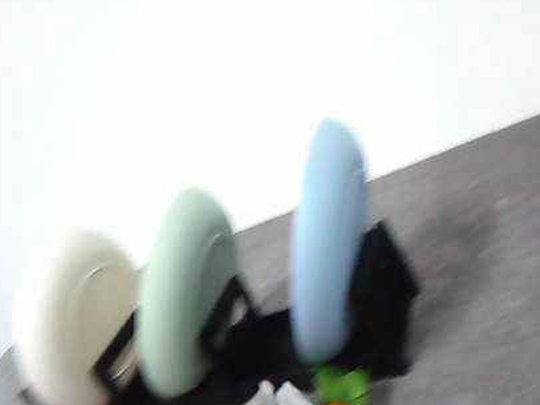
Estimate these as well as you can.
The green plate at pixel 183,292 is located 37 centimeters from the end effector's fingertips.
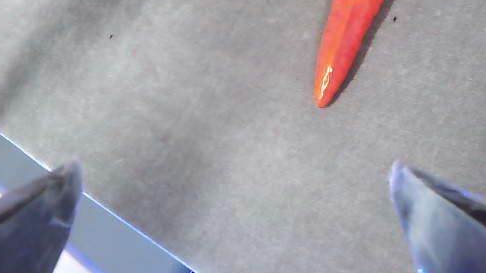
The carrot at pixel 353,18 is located 26 centimeters from the end effector's fingertips.
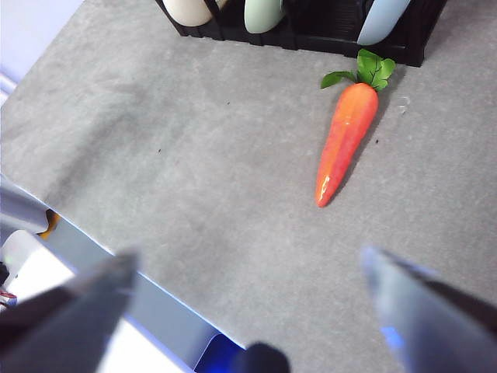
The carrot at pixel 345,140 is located 27 centimeters from the end effector's fingertips.
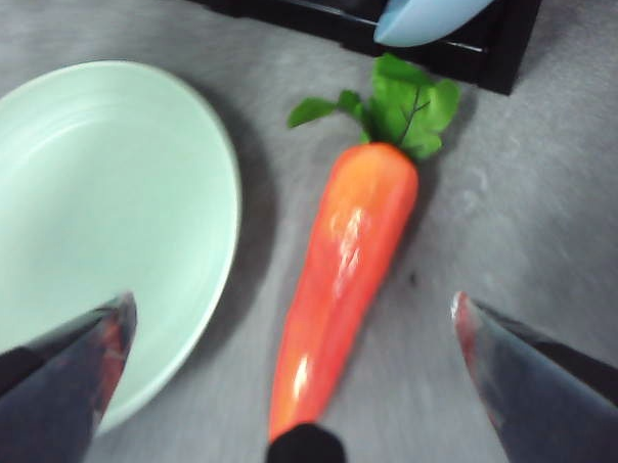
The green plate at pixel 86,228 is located 18 centimeters from the end effector's fingertips.
